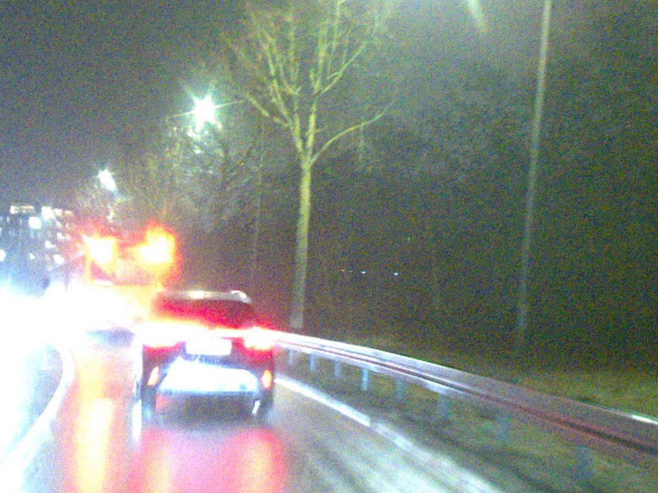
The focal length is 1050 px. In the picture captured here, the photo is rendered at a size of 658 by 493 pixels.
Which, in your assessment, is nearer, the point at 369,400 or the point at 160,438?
the point at 160,438

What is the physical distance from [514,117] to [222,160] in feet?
43.2

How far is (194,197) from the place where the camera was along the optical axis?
3659 cm

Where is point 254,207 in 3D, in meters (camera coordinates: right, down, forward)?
(-2.74, -1.39, 39.08)

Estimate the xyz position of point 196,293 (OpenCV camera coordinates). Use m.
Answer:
(-1.56, 0.52, 12.30)

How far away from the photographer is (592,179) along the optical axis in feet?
134

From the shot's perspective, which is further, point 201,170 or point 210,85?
point 201,170

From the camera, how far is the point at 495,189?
47.2 metres

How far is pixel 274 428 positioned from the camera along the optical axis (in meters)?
12.4

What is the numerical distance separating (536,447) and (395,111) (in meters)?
15.7

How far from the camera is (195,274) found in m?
12.2

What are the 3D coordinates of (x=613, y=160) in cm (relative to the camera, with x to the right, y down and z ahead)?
(859, -245, 3278)

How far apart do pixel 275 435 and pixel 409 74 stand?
46.5 feet

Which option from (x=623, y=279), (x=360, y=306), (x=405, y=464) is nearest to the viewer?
(x=405, y=464)

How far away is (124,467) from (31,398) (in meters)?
6.39

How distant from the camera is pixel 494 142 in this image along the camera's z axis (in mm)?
43363

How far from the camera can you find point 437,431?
1143 centimetres

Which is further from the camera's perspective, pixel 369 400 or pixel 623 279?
pixel 623 279

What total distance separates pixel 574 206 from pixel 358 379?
17200 mm

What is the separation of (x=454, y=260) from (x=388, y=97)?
2135cm

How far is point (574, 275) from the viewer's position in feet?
104

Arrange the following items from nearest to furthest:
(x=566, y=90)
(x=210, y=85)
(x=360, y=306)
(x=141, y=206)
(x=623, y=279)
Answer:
(x=210, y=85), (x=623, y=279), (x=566, y=90), (x=360, y=306), (x=141, y=206)

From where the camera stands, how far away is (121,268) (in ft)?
105
